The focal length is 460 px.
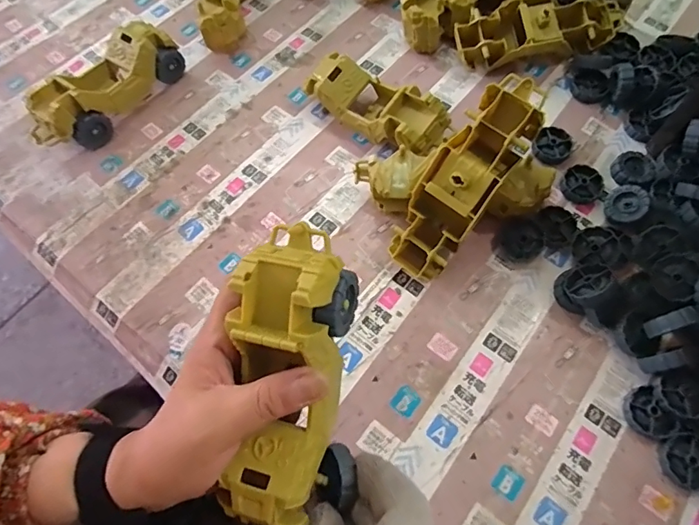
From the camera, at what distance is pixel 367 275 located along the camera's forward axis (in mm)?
419

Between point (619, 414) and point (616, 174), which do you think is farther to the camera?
point (616, 174)

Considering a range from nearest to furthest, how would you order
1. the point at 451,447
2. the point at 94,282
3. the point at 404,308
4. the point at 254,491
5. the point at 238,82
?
1. the point at 254,491
2. the point at 451,447
3. the point at 404,308
4. the point at 94,282
5. the point at 238,82

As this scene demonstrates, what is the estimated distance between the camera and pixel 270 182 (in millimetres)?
473

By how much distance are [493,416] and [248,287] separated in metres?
0.23

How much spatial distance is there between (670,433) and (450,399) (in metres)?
0.17

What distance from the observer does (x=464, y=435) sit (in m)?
0.36

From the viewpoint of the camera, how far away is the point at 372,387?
0.38 m

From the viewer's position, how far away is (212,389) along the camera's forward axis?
25.8cm

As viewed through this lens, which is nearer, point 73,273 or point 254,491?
point 254,491

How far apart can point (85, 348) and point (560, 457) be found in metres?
1.19

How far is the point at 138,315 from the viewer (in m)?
0.43

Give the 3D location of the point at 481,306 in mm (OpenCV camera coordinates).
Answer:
(117, 38, 403)

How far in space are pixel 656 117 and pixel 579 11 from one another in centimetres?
14.1

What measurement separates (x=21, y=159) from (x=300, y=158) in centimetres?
30.1

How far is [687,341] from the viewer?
368 mm

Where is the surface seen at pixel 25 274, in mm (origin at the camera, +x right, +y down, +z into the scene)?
(-845, 29, 1273)

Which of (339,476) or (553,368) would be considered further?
(553,368)

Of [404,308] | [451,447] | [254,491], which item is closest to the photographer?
[254,491]

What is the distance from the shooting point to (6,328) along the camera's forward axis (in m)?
1.22

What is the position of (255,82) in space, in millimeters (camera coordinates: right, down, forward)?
(-108, -209, 538)

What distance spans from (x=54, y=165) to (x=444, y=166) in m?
0.42

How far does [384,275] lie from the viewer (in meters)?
0.42
